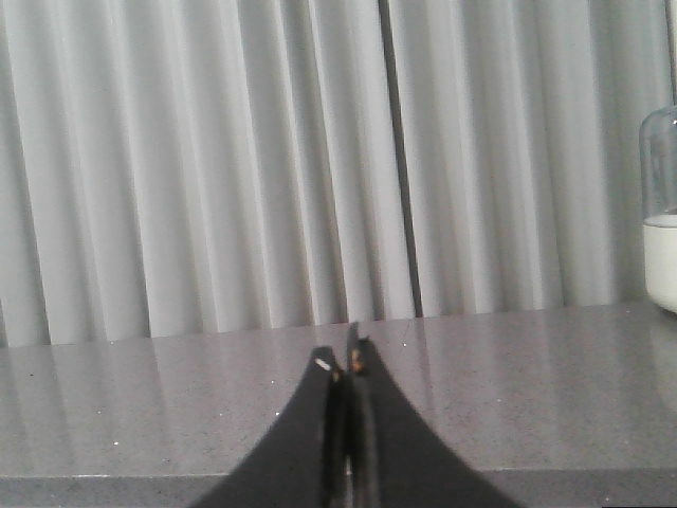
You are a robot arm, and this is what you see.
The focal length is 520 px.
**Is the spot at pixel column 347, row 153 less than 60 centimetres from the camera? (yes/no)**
No

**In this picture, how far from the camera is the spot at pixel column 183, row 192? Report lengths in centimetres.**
Estimated at 126.0 centimetres.

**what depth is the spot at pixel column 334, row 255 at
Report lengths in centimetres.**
Close to 122.2 centimetres.

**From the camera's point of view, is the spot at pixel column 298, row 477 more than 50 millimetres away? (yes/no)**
Yes

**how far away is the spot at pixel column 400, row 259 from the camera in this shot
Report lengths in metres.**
Its depth is about 1.167 metres.

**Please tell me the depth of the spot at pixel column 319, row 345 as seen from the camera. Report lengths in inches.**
I'd say 40.5 inches.

